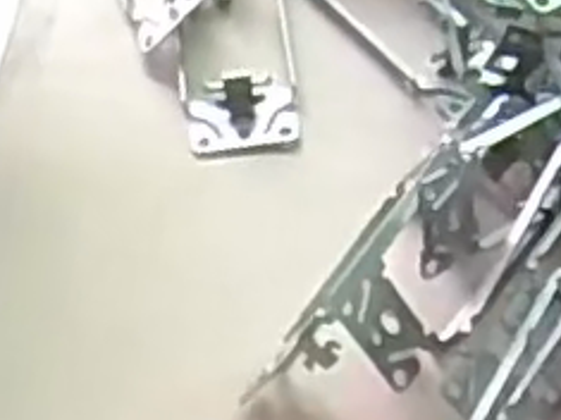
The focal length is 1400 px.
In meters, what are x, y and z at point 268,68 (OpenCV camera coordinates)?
(-0.004, -0.045, 0.446)

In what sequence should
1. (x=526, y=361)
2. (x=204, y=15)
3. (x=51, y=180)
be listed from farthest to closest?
(x=204, y=15) > (x=51, y=180) > (x=526, y=361)

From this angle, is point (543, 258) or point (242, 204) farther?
point (242, 204)

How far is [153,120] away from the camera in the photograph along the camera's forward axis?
43.6 cm

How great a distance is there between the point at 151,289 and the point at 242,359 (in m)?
0.034

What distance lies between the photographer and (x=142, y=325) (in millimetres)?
389

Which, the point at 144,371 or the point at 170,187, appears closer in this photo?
the point at 144,371

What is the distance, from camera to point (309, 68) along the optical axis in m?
0.447

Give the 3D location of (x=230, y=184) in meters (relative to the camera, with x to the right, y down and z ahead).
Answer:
(-0.015, -0.008, 0.423)

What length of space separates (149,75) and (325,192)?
0.239 feet

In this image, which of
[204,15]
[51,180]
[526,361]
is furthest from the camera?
[204,15]

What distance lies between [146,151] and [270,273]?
58 millimetres

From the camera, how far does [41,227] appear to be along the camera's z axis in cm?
40.2

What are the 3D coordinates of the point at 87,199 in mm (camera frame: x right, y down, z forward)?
(-57, -3, 413)

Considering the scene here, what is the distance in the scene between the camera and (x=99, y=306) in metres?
0.391

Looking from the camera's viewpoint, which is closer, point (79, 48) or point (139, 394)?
point (139, 394)

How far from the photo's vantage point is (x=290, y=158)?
1.410 ft

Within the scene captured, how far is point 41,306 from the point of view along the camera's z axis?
386 millimetres

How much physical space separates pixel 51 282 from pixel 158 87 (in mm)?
84

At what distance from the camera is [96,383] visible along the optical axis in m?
0.376

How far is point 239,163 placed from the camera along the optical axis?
1.404ft

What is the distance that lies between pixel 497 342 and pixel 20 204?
0.471 feet

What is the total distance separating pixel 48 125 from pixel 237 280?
0.258 feet
